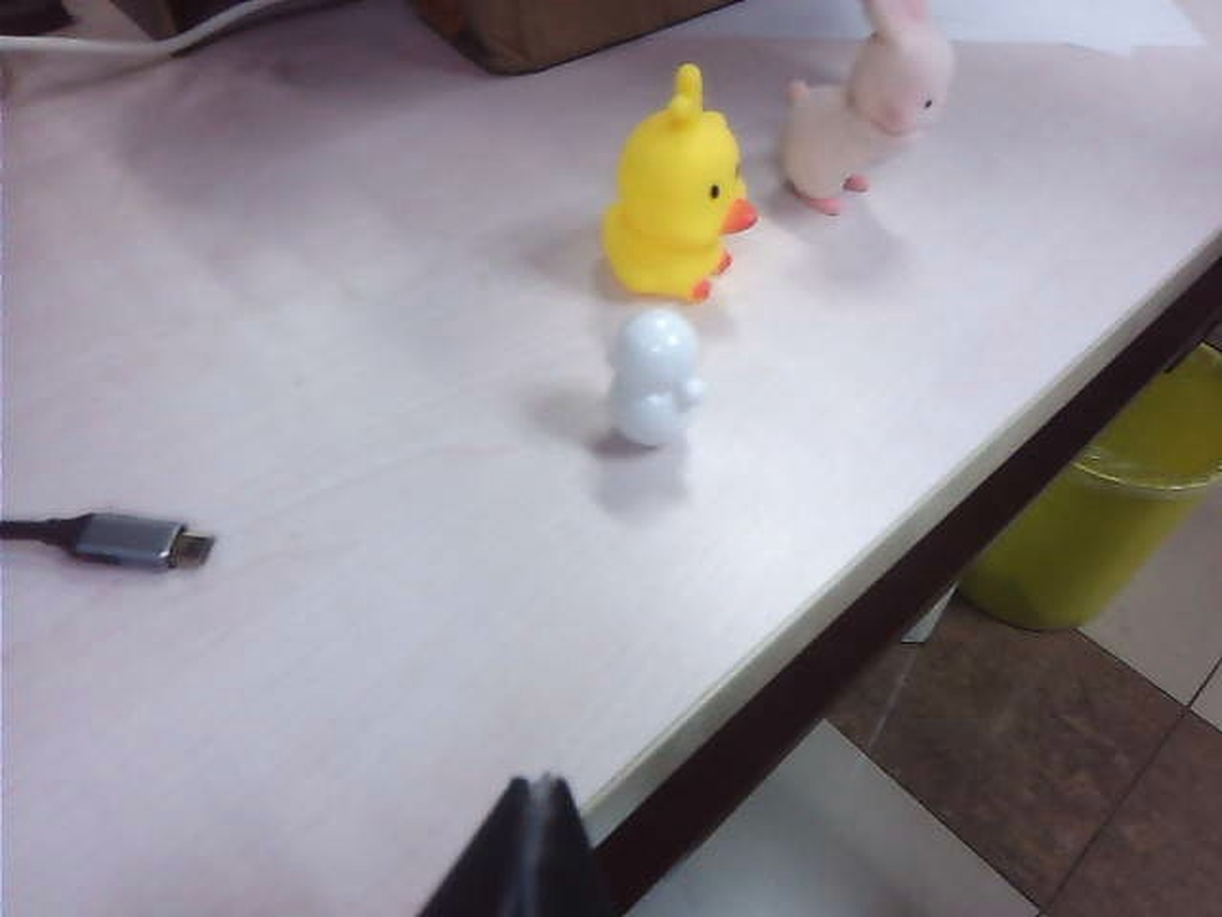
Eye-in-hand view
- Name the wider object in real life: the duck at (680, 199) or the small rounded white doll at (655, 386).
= duck
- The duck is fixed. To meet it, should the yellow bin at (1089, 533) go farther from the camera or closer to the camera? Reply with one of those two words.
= closer
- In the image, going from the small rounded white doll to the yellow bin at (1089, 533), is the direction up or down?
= down
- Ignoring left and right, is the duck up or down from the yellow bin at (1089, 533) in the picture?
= up
